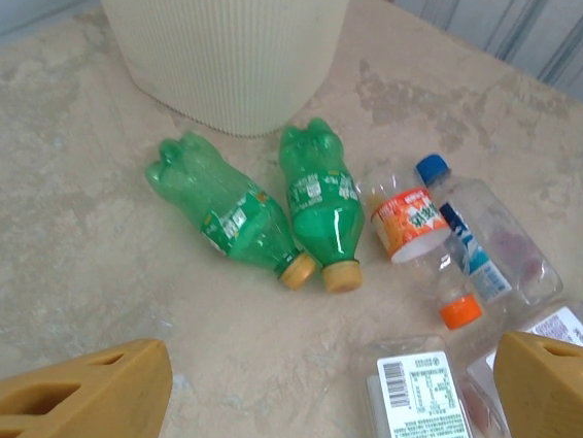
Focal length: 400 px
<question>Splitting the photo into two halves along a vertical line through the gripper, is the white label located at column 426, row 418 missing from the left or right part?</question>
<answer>left</answer>
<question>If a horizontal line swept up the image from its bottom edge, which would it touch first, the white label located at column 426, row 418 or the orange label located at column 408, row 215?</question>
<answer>the white label</answer>
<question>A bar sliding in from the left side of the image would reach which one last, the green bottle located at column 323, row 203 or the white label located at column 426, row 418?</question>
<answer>the white label</answer>
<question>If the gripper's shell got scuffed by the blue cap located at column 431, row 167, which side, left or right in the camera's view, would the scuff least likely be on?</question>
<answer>left</answer>
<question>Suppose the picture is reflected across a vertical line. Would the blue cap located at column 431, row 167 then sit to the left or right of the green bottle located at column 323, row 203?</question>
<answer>left</answer>
